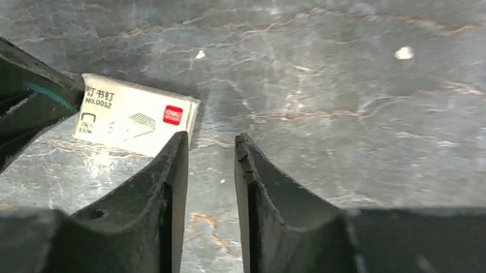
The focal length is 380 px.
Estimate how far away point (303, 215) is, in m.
0.07
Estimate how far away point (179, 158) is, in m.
0.12
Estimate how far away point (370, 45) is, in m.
0.18
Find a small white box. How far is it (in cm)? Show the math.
Position in the image: (127, 116)
Edges: (81, 105), (191, 132)
Size in the image = sqrt((191 - 81)^2 + (132 - 105)^2) = 113 px
Real size ≈ 5.4 cm
Depth = focal length * real size / size in the image = 380 * 5.4 / 113 = 18.2 cm
